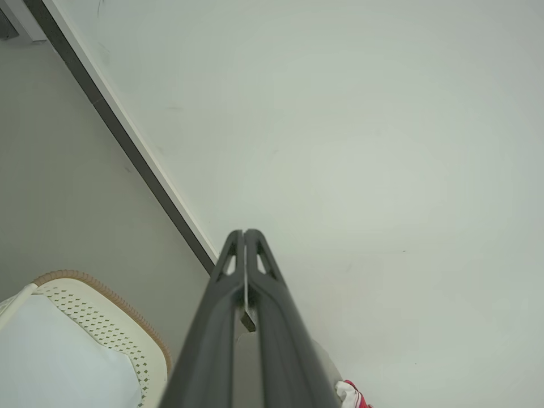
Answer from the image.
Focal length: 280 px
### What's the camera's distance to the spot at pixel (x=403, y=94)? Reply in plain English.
That's 624 millimetres.

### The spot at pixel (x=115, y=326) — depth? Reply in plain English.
I'd say 420 millimetres.

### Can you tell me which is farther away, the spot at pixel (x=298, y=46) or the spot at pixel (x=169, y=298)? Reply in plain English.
The spot at pixel (x=169, y=298).

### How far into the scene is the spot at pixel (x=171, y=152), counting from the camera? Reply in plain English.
Depth: 720 millimetres.

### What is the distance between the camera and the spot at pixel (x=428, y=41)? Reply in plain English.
Close to 575 millimetres.

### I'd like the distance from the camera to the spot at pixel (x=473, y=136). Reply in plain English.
Roughly 654 millimetres from the viewpoint.

